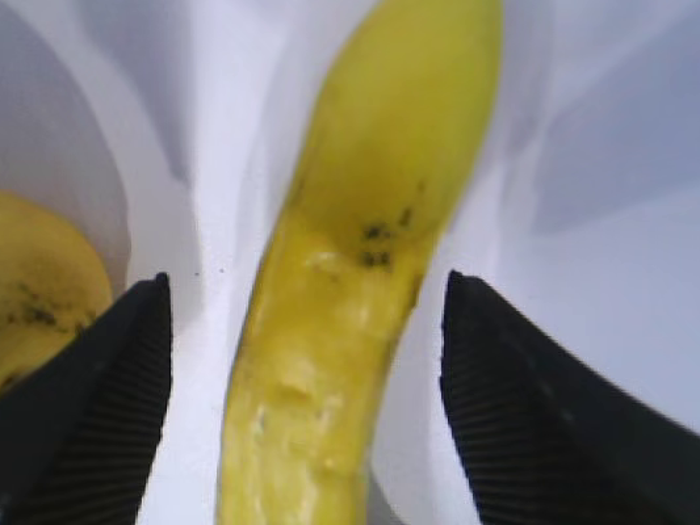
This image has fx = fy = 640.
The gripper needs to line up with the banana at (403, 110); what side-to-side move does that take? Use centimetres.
Right by 1.9 centimetres
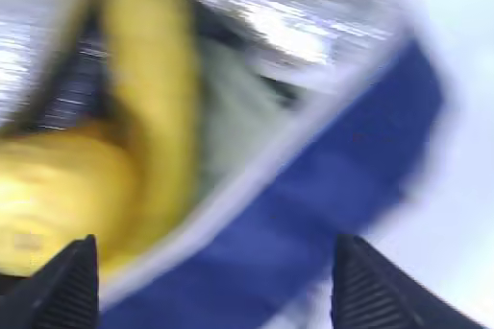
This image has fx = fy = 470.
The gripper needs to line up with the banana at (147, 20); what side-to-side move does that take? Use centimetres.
Left by 2.7 centimetres
